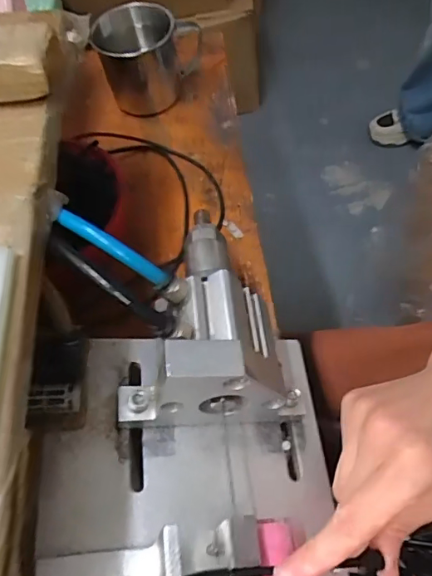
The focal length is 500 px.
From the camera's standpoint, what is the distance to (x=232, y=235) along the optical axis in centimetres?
40.7

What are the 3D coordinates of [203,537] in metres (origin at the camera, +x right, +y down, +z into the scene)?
(-0.007, 0.130, 0.258)

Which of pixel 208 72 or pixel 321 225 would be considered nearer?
pixel 208 72

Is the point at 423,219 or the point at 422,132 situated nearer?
the point at 423,219

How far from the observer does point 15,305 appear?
0.707 feet

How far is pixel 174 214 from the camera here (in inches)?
16.86

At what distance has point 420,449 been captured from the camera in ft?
0.675

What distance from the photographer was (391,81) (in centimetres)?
151.6

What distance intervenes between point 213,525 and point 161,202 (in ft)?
0.878

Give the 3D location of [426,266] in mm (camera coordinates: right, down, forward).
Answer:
(311, -31, 734)

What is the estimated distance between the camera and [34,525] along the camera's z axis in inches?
9.49

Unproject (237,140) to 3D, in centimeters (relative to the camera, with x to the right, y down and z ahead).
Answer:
(2.0, -13.7, 47.5)

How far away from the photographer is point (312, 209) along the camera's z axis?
139.1 centimetres

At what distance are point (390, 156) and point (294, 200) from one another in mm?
320

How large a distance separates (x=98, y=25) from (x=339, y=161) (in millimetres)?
1212

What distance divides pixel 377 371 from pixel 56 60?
1.193 ft

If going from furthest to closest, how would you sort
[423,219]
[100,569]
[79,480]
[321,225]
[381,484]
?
[321,225] > [423,219] > [79,480] > [100,569] > [381,484]

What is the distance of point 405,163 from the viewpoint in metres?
1.456

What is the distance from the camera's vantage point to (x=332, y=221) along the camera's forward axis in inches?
53.10

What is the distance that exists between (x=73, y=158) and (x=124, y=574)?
0.992 feet

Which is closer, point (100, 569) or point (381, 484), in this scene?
point (381, 484)

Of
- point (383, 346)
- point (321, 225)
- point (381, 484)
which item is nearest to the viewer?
point (381, 484)

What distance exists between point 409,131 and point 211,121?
1.104 metres
